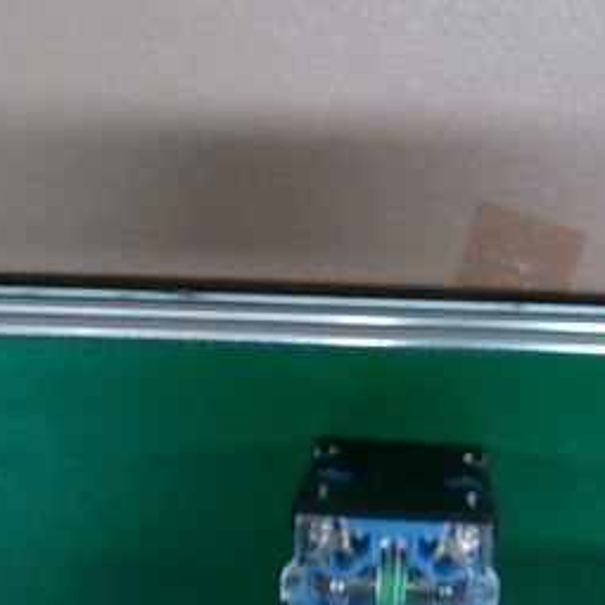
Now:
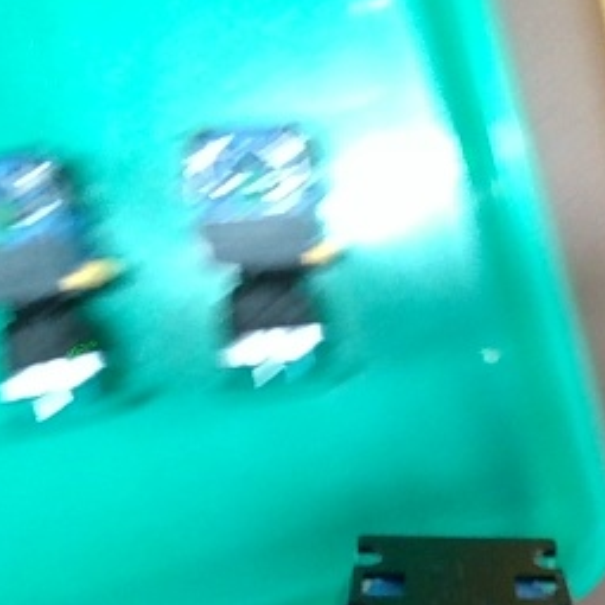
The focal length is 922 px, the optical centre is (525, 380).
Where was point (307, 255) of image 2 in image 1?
out of view
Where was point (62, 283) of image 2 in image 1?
out of view
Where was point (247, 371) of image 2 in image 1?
out of view
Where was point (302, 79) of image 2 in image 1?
out of view
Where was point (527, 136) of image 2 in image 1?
out of view
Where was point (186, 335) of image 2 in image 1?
out of view
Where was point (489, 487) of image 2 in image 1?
out of view
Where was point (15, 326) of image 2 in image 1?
out of view
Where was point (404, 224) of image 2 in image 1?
out of view
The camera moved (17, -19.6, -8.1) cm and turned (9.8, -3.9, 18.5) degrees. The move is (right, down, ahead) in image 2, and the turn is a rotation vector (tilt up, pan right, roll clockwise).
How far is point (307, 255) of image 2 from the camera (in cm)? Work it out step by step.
Same point in image 1: out of view, so can't triangulate
Depth ≈ 26.4 cm
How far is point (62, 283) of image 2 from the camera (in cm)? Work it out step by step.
Same point in image 1: out of view, so can't triangulate
Depth ≈ 25.8 cm
